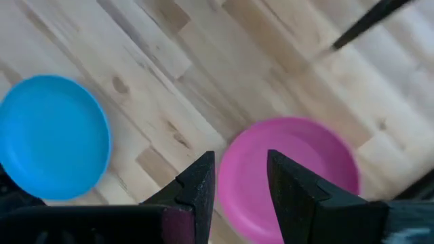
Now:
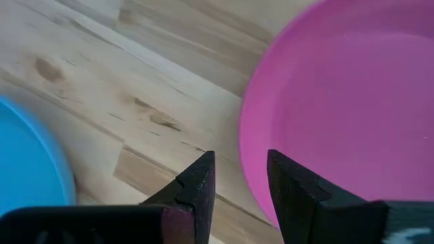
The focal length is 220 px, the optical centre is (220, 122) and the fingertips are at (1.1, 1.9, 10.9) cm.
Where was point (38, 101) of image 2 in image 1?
[104, 100]
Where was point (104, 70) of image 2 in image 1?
[156, 100]
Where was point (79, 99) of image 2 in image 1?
[132, 108]
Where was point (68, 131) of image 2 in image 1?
[115, 123]
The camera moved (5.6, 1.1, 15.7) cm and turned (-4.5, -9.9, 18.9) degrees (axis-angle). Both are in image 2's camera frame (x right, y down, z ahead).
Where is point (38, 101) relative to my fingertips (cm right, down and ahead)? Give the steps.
In image 1: (104, 100)
Lens distortion: small
Corrected for the turn = (104, 100) rotated by (4.5, 9.9, -18.9) degrees = (145, 115)
Disparity in x = 145 - 38 = 107 px
Pixels from centre = 145 - 220 = -75 px
Depth = (focal length * move right - pixels from centre * move ahead) / disparity = (220 * 5.6 - (-75) * 15.7) / 107 = (1232 - (-1177.5)) / 107 = 2409.5 / 107 = 22.5 cm
Right of the camera ~ -18.9 cm
Down from the camera ~ -2.2 cm
Offset = (right, down, depth) - fingertips = (-18.9, -2.2, 22.5) - (1.1, 1.9, 10.9) = (-20.0, -4.1, 11.6) cm
Would closing now pinch that exact spot? no
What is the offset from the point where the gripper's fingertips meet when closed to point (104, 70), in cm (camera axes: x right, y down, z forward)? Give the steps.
In image 1: (156, 100)
Lens distortion: small
Corrected for the turn = (156, 100) rotated by (4.5, 9.9, -18.9) degrees = (188, 99)
Disparity in x = 188 - 104 = 84 px
Pixels from centre = 188 - 220 = -32 px
Depth = (focal length * move right - pixels from centre * move ahead) / disparity = (220 * 5.6 - (-32) * 15.7) / 84 = (1232 - (-502.4)) / 84 = 1734.4 / 84 = 20.6 cm
Right of the camera ~ -11.0 cm
Down from the camera ~ -5.0 cm
Offset = (right, down, depth) - fingertips = (-11.0, -5.0, 20.6) - (1.1, 1.9, 10.9) = (-12.1, -6.9, 9.7) cm
Would closing now pinch that exact spot? no
